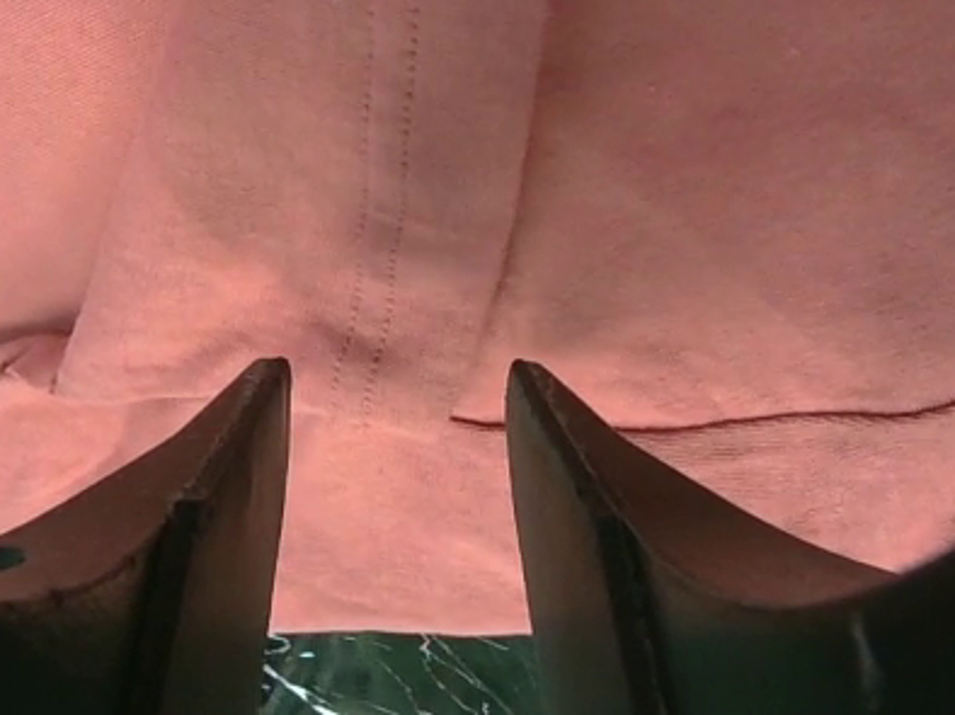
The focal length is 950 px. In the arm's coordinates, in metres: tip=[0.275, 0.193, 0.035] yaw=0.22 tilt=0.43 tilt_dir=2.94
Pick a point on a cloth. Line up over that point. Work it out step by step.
Cloth: at (115, 35)
Going straight down, the gripper lands at: (435, 317)
Gap right in the image ≈ -0.061 m
Gap up in the image ≈ 0.037 m
Image right, in the arm's axes = (cos(yaw), sin(yaw)) = (cos(0.22), sin(0.22)) = (0.976, 0.218)
Image up, in the arm's axes = (-sin(yaw), cos(yaw)) = (-0.218, 0.976)
Move = gap right * image right + gap up * image up = -0.061 * (0.976, 0.218) + 0.037 * (-0.218, 0.976) = (-0.068, 0.023) m
New position = tip + move = (0.275, 0.193) + (-0.068, 0.023) = (0.207, 0.216) m
Length of the move = sqrt((-0.068)^2 + 0.023^2) = 0.072 m
Lined up already (within 0.02 m)? 0.072 >= 0.02, so no
